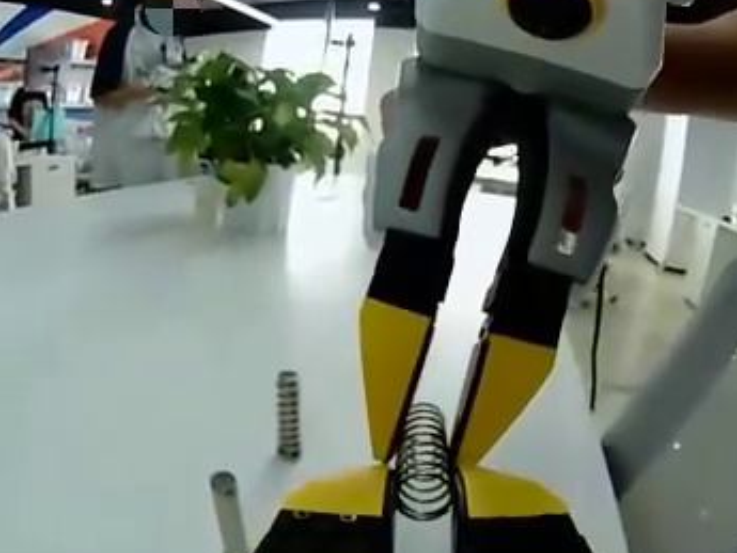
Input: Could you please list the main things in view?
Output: Gripper jaws, springs, a thin rod, a potted plant, a table, people
Input: Less than 800mm between the lens and point (306, 212)? True or false?
Output: False.
Input: How far is the bare pin located at (227, 515) from where the picture was taken?
Output: Roughly 166mm.
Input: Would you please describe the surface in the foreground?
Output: It is a smooth, white tabletop.
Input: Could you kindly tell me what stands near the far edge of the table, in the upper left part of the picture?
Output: It is a leafy green plant in a white pot.
